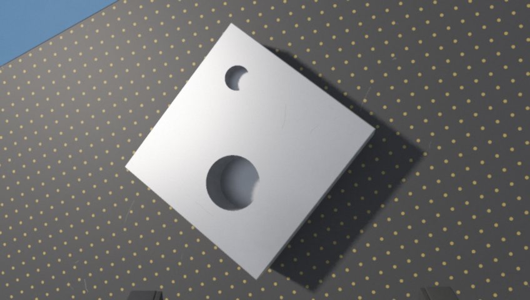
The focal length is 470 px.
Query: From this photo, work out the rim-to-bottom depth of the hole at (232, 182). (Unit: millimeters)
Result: ~34 mm
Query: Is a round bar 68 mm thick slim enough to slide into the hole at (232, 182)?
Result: nope
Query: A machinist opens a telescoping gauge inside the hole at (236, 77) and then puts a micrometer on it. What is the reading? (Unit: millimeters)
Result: ~18 mm
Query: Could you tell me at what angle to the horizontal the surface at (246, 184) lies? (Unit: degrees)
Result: ~0 deg
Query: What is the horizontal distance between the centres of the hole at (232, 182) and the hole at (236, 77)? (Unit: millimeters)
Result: ~71 mm
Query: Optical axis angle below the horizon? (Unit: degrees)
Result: ~78 deg
